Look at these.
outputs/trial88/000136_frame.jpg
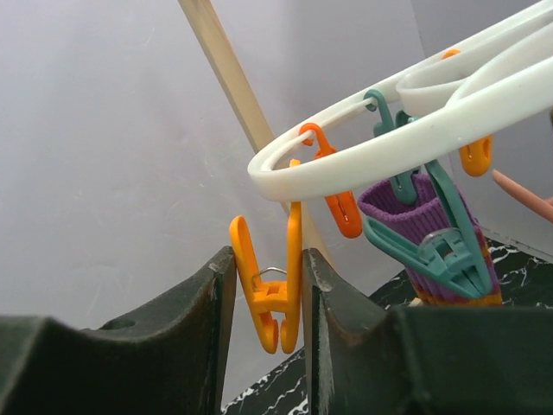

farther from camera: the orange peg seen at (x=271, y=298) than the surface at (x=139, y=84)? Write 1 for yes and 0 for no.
0

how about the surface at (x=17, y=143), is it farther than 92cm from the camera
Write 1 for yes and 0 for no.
0

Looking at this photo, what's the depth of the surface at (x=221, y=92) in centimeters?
52.6cm

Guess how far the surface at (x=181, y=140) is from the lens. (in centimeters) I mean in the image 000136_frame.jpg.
52.4cm

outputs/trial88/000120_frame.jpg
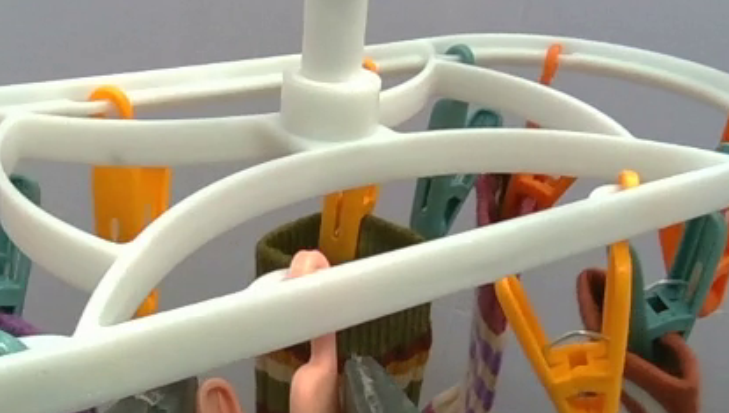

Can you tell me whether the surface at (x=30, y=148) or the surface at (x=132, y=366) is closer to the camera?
the surface at (x=132, y=366)

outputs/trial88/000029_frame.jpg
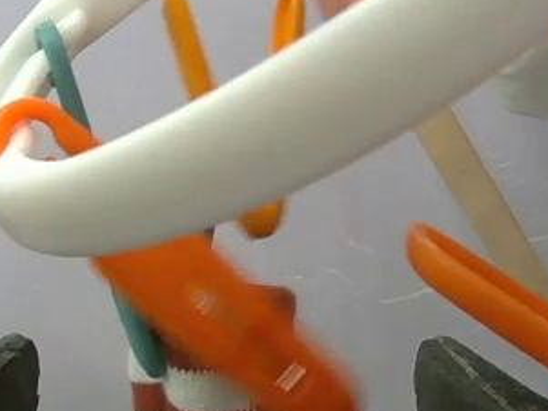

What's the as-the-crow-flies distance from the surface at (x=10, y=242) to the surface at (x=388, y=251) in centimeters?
34.6cm

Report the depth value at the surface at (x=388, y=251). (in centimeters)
66.3cm

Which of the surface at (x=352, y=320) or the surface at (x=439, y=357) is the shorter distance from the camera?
the surface at (x=439, y=357)

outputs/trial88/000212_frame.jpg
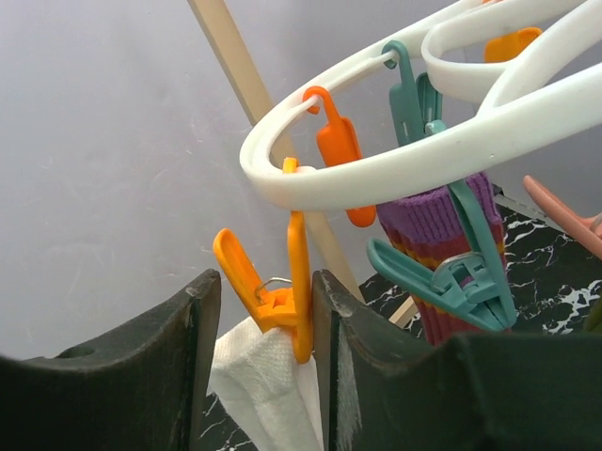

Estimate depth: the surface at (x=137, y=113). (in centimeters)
47.3cm

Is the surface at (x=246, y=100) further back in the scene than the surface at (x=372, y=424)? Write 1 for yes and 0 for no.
1

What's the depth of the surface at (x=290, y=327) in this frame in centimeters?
14.9cm

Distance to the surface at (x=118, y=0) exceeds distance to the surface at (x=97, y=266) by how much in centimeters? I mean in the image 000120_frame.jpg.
39.4cm

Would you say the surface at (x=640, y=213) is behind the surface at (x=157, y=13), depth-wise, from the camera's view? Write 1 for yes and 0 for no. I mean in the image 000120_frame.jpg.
0

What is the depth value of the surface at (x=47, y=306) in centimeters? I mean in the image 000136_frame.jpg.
52.0cm

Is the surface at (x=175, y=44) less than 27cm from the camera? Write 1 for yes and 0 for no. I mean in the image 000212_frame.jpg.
0

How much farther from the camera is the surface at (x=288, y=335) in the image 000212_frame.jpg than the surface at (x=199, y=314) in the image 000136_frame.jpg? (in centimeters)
6.8cm

